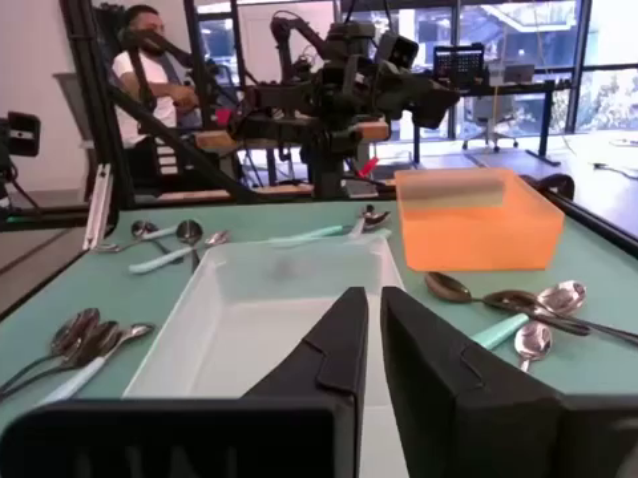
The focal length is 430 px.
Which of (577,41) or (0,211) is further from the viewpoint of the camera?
(577,41)

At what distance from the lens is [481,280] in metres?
0.509

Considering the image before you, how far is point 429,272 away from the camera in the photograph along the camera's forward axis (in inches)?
20.10

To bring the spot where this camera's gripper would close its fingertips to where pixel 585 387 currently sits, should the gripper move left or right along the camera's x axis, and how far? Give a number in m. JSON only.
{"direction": "right", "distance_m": 0.196}

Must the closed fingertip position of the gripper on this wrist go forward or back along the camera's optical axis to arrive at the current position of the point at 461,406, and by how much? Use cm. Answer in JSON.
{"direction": "back", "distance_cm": 5.2}

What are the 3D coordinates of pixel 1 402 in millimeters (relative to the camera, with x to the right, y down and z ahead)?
(-269, 139, 377)

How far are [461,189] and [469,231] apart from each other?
0.218 meters

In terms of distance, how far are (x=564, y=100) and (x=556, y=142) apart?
40.6cm

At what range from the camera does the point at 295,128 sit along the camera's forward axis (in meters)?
0.716

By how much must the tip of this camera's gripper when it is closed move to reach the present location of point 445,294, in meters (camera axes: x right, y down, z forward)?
(0.124, 0.042, 0.361)

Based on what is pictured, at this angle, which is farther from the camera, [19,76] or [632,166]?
[632,166]

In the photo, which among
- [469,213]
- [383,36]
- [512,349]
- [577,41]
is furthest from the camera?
[577,41]

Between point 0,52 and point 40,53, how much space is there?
260 mm

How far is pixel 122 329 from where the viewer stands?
0.463 metres

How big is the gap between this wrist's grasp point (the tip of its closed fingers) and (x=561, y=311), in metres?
0.369

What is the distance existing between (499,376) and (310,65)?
680 millimetres

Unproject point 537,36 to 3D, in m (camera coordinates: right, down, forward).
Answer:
(1.994, -1.847, 3.815)

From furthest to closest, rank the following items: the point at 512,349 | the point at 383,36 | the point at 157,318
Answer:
the point at 383,36 → the point at 157,318 → the point at 512,349

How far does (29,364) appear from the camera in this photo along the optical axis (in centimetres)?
42.1

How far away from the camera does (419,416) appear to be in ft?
0.243

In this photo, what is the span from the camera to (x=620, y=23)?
3.756 m

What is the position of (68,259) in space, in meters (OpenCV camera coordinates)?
(-0.384, 0.032, 0.680)

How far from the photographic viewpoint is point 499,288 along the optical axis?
19.21 inches

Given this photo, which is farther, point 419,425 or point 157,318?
point 157,318

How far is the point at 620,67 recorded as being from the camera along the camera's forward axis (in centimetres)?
389.9

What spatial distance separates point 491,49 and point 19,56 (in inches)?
146.77

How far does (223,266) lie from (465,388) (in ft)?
1.423
